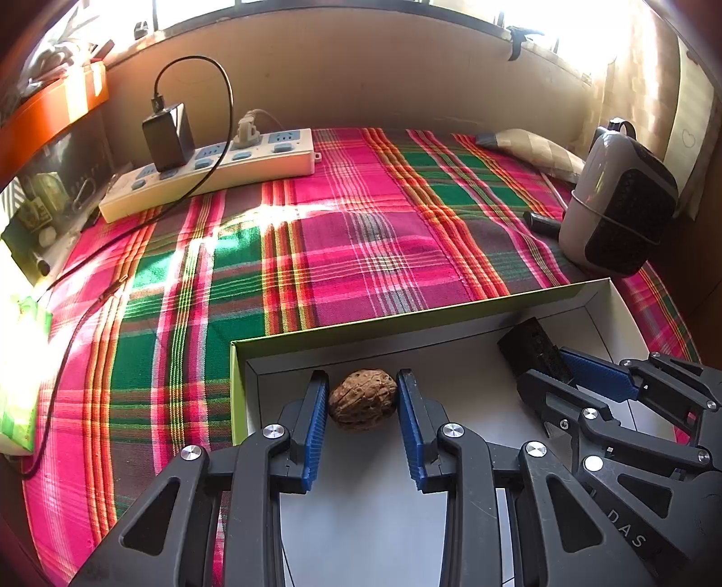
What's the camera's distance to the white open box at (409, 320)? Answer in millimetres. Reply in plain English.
The white open box at (409, 320) is at a depth of 122 mm.
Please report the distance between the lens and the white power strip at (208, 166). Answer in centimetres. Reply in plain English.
The range from the camera to the white power strip at (208, 166) is 21.3 cm.
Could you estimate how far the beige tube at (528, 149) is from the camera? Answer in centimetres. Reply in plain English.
In camera coordinates, the beige tube at (528, 149) has a depth of 29.9 cm.
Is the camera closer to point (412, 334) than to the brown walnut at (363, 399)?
No
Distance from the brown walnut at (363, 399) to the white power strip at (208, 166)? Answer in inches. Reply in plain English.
The segment joining the white power strip at (208, 166) and the brown walnut at (363, 399) has a length of 9.9 in.
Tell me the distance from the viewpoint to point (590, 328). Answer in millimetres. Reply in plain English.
In this image, the depth of point (590, 328) is roughly 158 mm.
